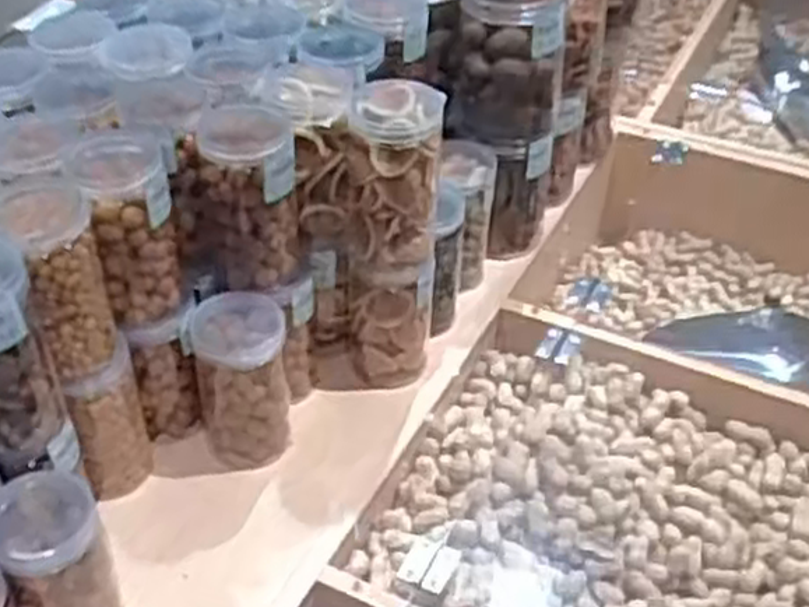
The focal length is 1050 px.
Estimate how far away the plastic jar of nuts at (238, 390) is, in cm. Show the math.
Edge pixels: (234, 291), (245, 469)
Physical span ≈ 13.3 cm
Span in pixels = sqrt((245 - 234)^2 + (469 - 291)^2) = 178 px
Distance = focal length * physical span / span in pixels = 1050 * 13.3 / 178 = 78.5 cm
